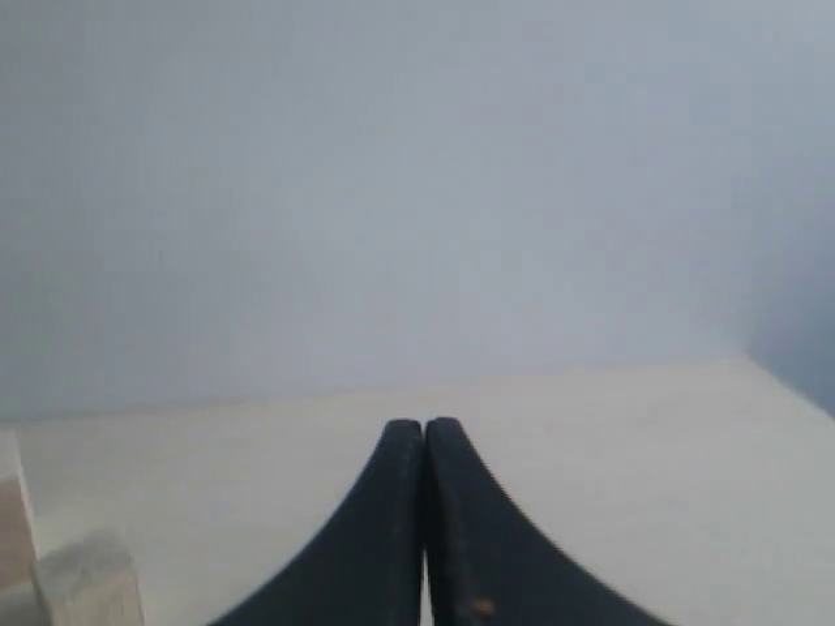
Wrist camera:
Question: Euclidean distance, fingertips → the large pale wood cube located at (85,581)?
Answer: Approx. 0.358m.

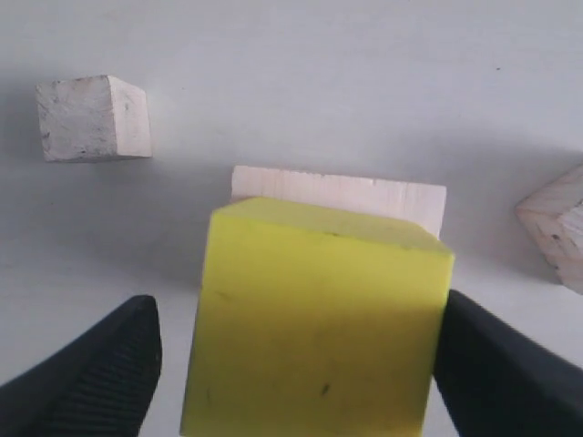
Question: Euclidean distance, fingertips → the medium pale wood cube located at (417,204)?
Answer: Approx. 0.070m.

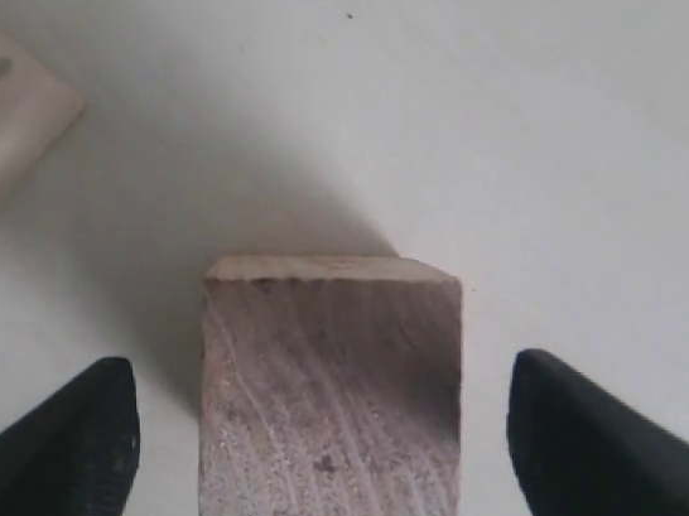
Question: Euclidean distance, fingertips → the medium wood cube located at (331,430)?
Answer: Approx. 0.006m.

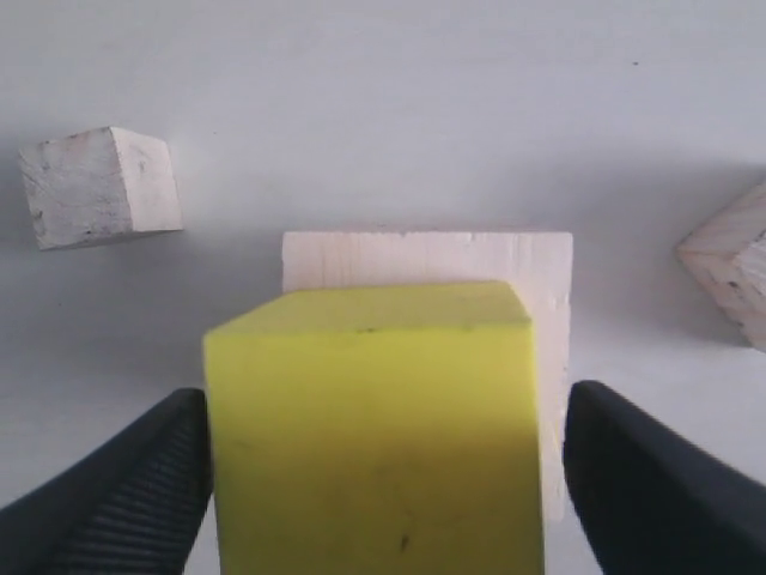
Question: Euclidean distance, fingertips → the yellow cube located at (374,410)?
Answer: Approx. 0.021m.

